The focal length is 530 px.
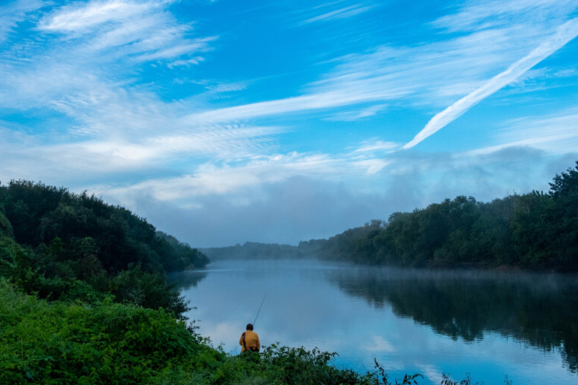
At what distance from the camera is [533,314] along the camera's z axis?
32605 millimetres

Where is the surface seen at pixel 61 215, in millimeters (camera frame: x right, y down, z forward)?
(-20529, 2081, 47384)

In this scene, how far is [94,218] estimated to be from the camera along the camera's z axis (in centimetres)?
4978

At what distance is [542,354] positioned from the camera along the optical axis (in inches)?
879

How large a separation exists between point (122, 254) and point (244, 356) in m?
43.8

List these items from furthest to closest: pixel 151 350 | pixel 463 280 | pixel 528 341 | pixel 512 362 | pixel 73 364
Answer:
pixel 463 280 → pixel 528 341 → pixel 512 362 → pixel 151 350 → pixel 73 364

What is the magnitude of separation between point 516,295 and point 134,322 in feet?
130

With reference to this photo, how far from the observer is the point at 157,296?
2514 cm

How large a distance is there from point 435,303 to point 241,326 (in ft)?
56.7

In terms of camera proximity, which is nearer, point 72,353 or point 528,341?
point 72,353

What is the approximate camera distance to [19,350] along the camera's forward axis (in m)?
6.98

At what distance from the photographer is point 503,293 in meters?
44.4

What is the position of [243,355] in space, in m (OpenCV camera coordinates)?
(-0.90, 3.20, 10.56)

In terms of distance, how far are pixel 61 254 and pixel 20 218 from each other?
13056mm

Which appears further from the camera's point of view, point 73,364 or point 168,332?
point 168,332

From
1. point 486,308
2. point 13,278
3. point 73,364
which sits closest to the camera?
point 73,364

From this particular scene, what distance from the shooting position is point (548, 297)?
133ft

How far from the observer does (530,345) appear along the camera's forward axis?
2413 cm

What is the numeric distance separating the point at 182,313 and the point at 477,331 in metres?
15.5

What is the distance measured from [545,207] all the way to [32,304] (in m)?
63.0

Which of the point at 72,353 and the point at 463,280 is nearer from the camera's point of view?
the point at 72,353

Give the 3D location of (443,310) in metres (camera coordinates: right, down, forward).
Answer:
(10.47, 7.98, 36.48)

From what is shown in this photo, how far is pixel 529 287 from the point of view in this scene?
4859 centimetres
